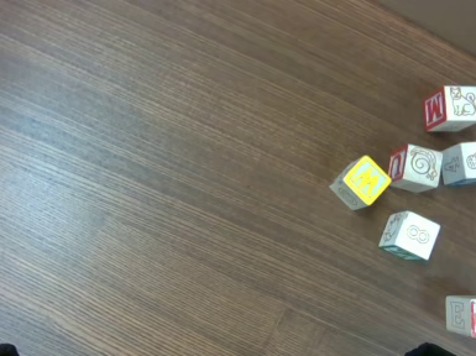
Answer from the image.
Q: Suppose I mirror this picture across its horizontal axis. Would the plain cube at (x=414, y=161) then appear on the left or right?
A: Right.
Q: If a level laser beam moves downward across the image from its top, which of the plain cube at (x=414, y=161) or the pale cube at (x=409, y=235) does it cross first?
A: The plain cube.
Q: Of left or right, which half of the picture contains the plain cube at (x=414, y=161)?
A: Right.
